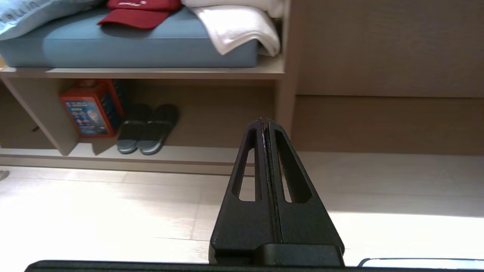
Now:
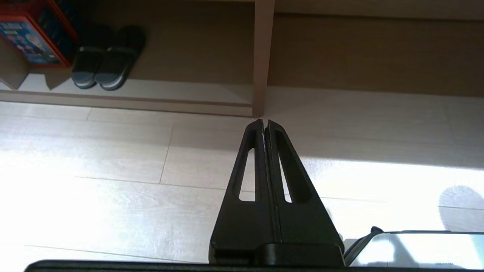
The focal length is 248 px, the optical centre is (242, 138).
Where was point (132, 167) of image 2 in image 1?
[164, 224]
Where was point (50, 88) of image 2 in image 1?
[96, 154]
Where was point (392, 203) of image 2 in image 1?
[417, 254]
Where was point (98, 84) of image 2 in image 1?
[138, 150]
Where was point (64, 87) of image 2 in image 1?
[108, 152]
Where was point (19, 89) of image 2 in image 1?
[69, 155]
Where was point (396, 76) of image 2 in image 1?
[394, 141]
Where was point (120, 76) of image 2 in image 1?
[158, 143]
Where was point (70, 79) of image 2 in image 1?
[114, 146]
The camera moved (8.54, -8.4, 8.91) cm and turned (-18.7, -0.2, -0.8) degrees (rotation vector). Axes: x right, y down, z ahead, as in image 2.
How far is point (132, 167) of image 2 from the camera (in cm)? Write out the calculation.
Match in image 1: (164, 224)
Lens distortion: small
Corrected for the turn = (164, 224) rotated by (18.7, 0.2, 0.8) degrees = (169, 139)
Disparity in x = 169 − 132 = 37 px
Pixels from centre = 169 − 242 = -73 px
Depth = (focal length × move right − pixels from centre × move ahead) / disparity = (248 × 8.54 − (-73) × 8.91) / 37 = (2117.92 − (-650.43)) / 37 = 2768.35 / 37 = 74.8 cm
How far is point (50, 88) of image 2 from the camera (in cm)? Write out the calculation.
Match in image 1: (96, 154)
Lens distortion: small
Corrected for the turn = (96, 154) rotated by (18.7, 0.2, 0.8) degrees = (93, 69)
Disparity in x = 93 − 50 = 43 px
Pixels from centre = 93 − 242 = -149 px
Depth = (focal length × move right − pixels from centre × move ahead) / disparity = (248 × 8.54 − (-149) × 8.91) / 43 = (2117.92 − (-1327.59)) / 43 = 3445.51 / 43 = 80.1 cm
